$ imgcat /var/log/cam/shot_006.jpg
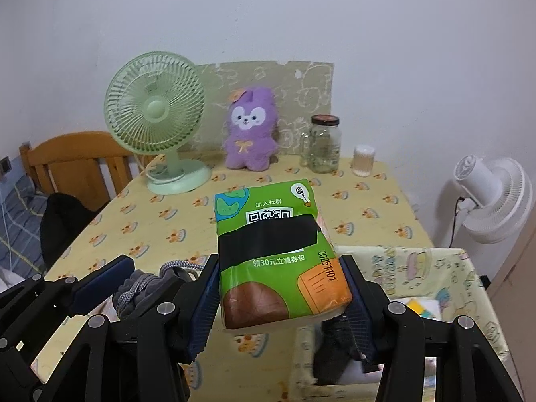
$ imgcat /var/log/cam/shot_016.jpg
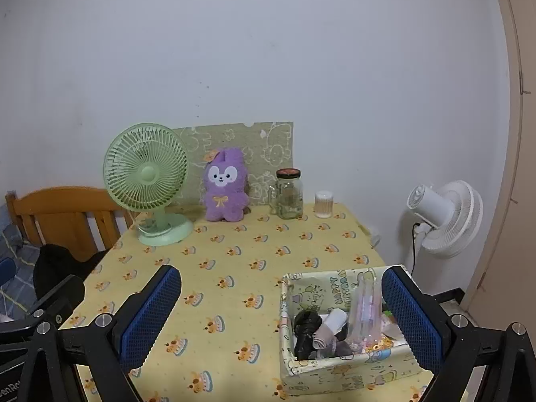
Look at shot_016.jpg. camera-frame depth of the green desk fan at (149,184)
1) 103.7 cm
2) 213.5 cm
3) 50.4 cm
3
